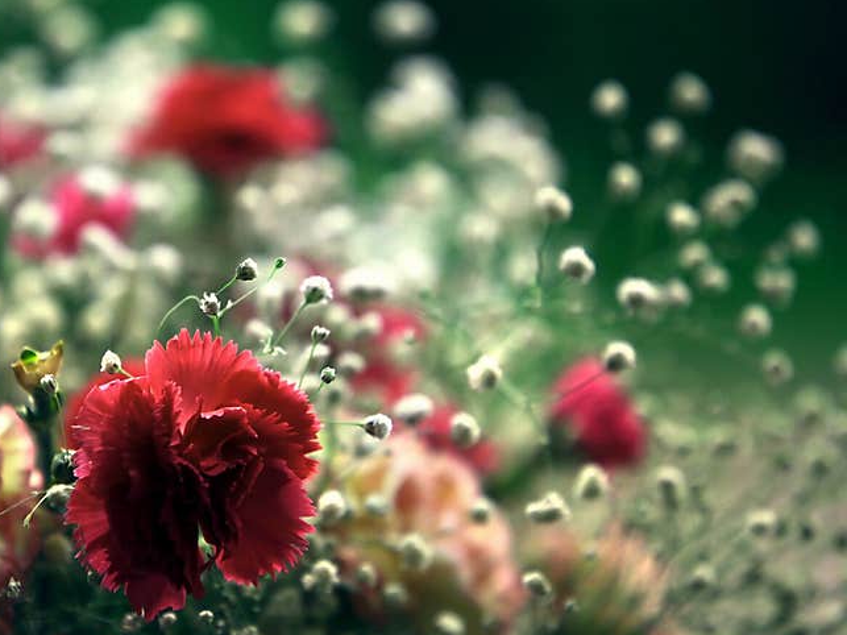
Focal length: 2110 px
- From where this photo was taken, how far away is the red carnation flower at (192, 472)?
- around 0.402 m
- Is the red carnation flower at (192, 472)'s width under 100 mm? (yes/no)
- yes
